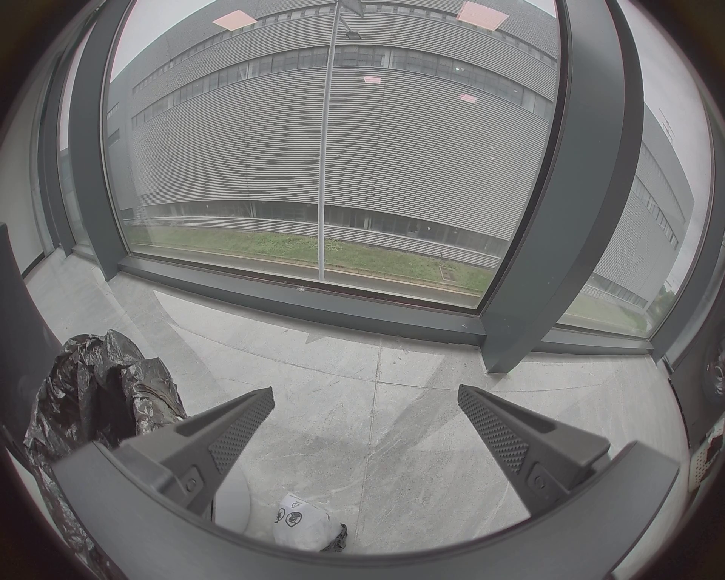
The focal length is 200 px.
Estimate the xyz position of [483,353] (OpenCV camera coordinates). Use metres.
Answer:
(0.298, 0.148, 0.418)

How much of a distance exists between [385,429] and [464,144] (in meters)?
0.528

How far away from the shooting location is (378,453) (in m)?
0.263

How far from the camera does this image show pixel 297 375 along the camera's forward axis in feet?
1.180

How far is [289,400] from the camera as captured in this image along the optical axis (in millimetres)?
319

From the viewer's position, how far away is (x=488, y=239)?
0.375 metres

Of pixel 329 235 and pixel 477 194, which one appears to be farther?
pixel 329 235

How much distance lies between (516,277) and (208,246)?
803 millimetres

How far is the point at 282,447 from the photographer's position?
0.254 m

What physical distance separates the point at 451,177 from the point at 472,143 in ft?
0.257

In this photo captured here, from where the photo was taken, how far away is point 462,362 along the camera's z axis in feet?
1.342

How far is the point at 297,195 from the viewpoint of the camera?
38.5cm

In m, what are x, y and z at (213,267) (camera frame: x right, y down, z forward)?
(-0.454, -0.075, 0.520)

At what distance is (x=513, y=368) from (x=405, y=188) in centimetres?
46.5

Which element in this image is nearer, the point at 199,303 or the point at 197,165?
the point at 197,165

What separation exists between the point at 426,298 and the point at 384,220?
8.86 inches

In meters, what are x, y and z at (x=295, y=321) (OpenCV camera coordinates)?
(-0.159, 0.071, 0.462)

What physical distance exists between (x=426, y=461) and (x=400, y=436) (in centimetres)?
6.4

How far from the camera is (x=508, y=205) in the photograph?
0.325 m

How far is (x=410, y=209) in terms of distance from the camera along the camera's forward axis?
372 mm
